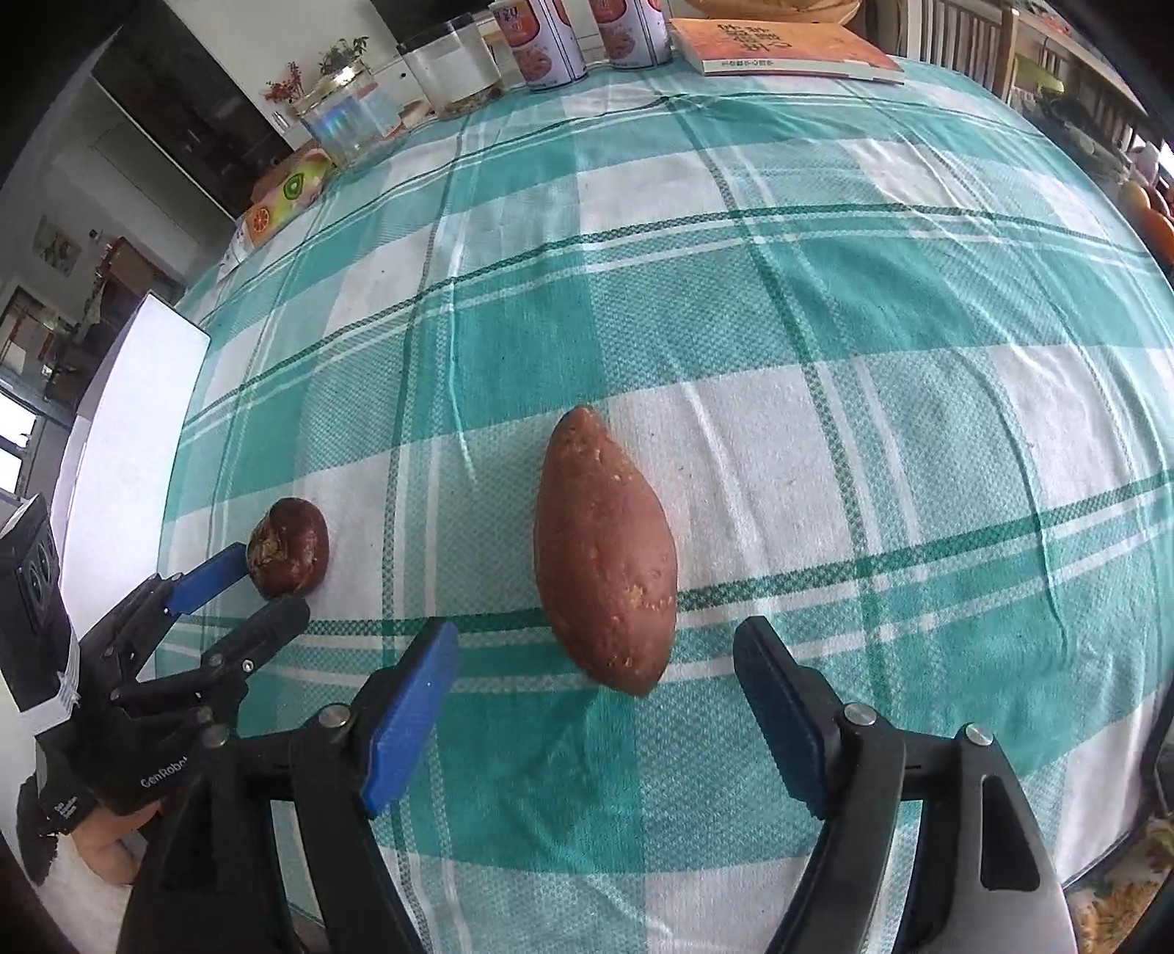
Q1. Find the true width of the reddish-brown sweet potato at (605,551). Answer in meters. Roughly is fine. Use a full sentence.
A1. Measured across, the reddish-brown sweet potato at (605,551) comes to 0.04 m.

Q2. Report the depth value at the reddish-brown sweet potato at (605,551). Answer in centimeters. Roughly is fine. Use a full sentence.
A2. The z-distance from the camera to the reddish-brown sweet potato at (605,551) is 12 cm.

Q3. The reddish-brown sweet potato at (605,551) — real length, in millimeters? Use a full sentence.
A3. The estimate for the length of the reddish-brown sweet potato at (605,551) is 76 mm.

